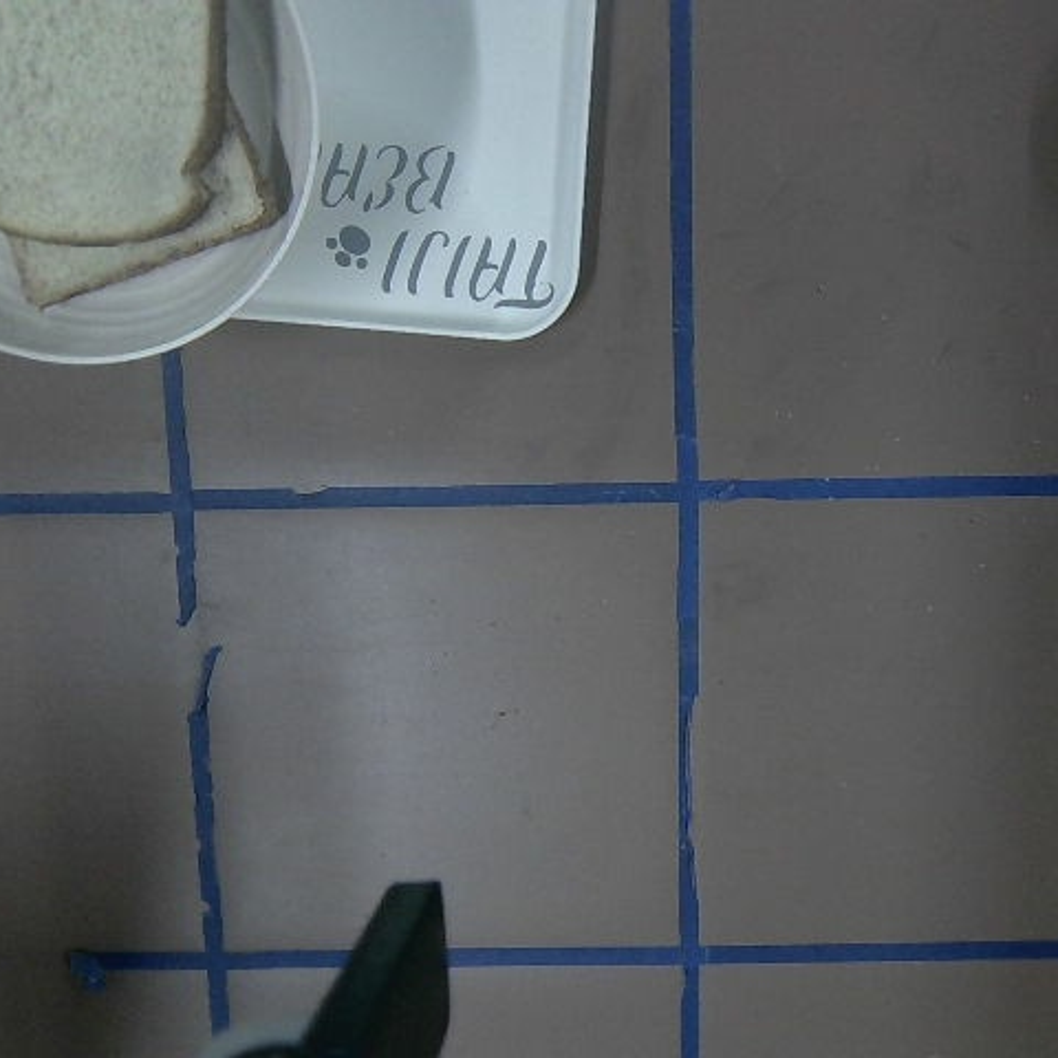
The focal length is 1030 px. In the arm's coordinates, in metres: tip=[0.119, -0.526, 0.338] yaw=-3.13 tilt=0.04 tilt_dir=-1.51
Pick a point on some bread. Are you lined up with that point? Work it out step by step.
Bread: pixel (93, 98)
Going straight down, the gripper lands at: (703, 600)
Offset right in the picture ≈ -0.238 m
Offset up in the picture ≈ 0.218 m
Picture right, in the arm's axes = (cos(yaw), sin(yaw)) = (cos(-3.13), sin(-3.13)) = (-1.000, -0.012)
Picture up, in the arm's axes = (-sin(yaw), cos(yaw)) = (0.012, -1.000)
Move = offset right × picture right + offset up × picture up = -0.238 × (-1.000, -0.012) + 0.218 × (0.012, -1.000) = (0.241, -0.215) m
Goal = tip + move = (0.119, -0.526) + (0.241, -0.215) = (0.360, -0.741) m
Length of the move = √(0.241² + (-0.215)²) = 0.323 m
Lined up (within 0.02 m)? 0.323 ≥ 0.02, so no
